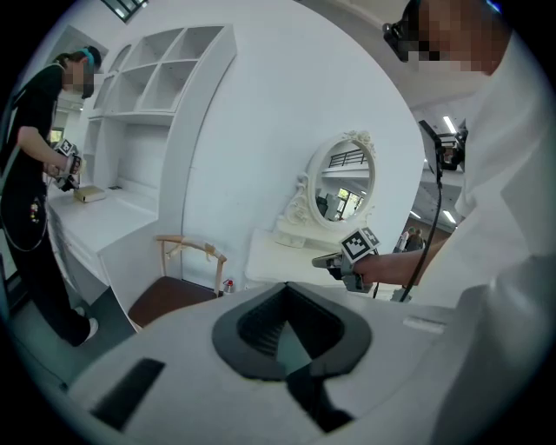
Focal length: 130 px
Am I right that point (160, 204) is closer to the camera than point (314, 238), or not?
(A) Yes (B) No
(A) Yes
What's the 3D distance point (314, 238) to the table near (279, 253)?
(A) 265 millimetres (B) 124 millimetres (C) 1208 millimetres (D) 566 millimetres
(A) 265 millimetres
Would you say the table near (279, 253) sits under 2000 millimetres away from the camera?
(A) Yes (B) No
(A) Yes
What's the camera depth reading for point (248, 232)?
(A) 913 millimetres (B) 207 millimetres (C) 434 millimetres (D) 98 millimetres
(A) 913 millimetres
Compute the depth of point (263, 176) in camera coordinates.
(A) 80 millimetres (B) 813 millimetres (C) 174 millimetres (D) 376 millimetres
(B) 813 millimetres
